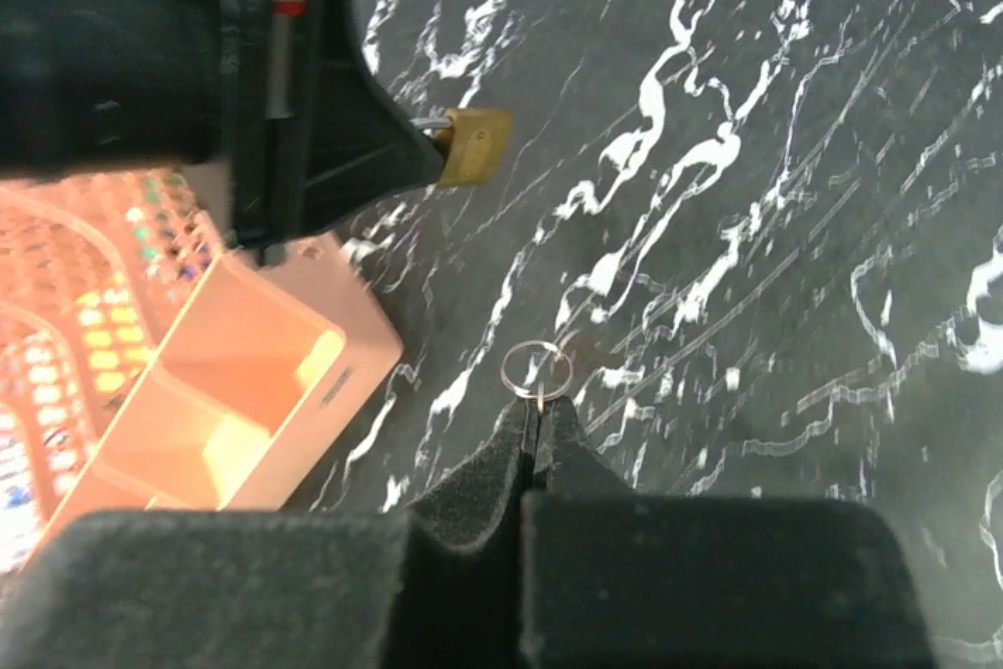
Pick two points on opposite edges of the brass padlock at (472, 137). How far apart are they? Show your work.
Real size ≈ 3.3 cm
Endpoints: (472, 109), (472, 183)
Size in the image = 183 − 109 = 74 px
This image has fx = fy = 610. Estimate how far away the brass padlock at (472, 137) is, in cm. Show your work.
Depth = focal length × real size / size in the image = 610 × 3.3 / 74 = 27.2 cm
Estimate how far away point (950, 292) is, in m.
0.219
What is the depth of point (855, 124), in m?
0.242
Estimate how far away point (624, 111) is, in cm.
29.9
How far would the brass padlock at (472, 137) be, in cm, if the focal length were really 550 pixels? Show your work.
Depth = focal length × real size / size in the image = 550 × 3.3 / 74 = 24.5 cm
